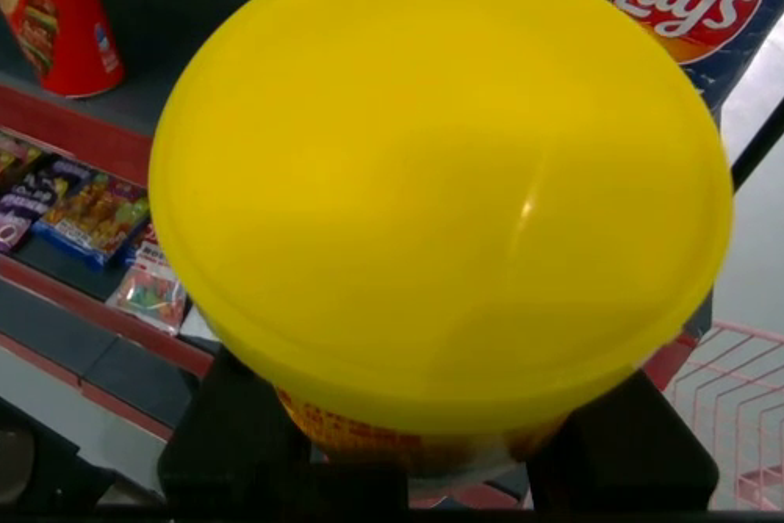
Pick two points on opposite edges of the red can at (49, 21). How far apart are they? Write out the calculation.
Physical size ≈ 6.4 cm
Edges: (14, 34), (101, 3)
Size in pixels = √((101 − 14)² + (34 − 3)²) = 92 px
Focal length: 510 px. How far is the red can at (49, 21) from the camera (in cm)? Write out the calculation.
Depth = focal length × physical size / size in pixels = 510 × 6.4 / 92 = 35.5 cm
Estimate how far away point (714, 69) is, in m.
0.193
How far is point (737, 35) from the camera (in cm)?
18.2
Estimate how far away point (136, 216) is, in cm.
83.6
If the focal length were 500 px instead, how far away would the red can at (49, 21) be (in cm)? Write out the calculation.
Depth = focal length × physical size / size in pixels = 500 × 6.4 / 92 = 34.8 cm
